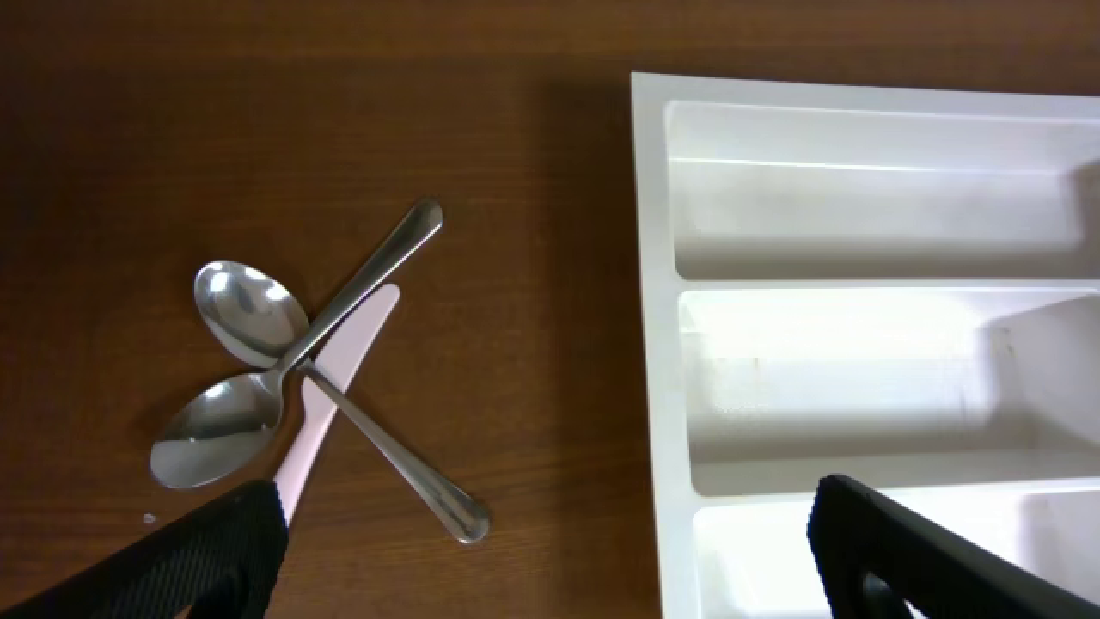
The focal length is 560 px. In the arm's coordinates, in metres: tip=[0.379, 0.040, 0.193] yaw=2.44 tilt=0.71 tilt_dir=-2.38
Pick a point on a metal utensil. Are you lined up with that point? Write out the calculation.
Metal utensil: pixel (253, 315)
Spot straight below the gripper: (513, 471)
Error right in the image ≈ -0.134 m
Error up in the image ≈ 0.077 m
Image right, in the arm's axes = (cos(yaw), sin(yaw)) = (cos(2.44), sin(2.44)) = (-0.764, 0.645)
Image up, in the arm's axes = (-sin(yaw), cos(yaw)) = (-0.645, -0.764)
Move = error right × image right + error up × image up = -0.134 × (-0.764, 0.645) + 0.077 × (-0.645, -0.764) = (0.053, -0.145) m
Target = tip + move = (0.379, 0.040) + (0.053, -0.145) = (0.432, -0.105) m
Distance to move = √(0.053² + (-0.145)²) = 0.154 m
Lined up (within 0.02 m)? 0.154 ≥ 0.02, so no
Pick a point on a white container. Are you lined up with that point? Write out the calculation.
White container: pixel (868, 217)
Spot straight below the gripper: (513, 471)
Error right in the image ≈ 0.218 m
Error up in the image ≈ 0.154 m
Image right, in the arm's axes = (cos(yaw), sin(yaw)) = (cos(2.44), sin(2.44)) = (-0.764, 0.645)
Image up, in the arm's axes = (-sin(yaw), cos(yaw)) = (-0.645, -0.764)
Move = error right × image right + error up × image up = 0.218 × (-0.764, 0.645) + 0.154 × (-0.645, -0.764) = (-0.266, 0.023) m
Target = tip + move = (0.379, 0.040) + (-0.266, 0.023) = (0.113, 0.063) m
Distance to move = √((-0.266)² + 0.023²) = 0.267 m
Lined up (within 0.02 m)? 0.267 ≥ 0.02, so no
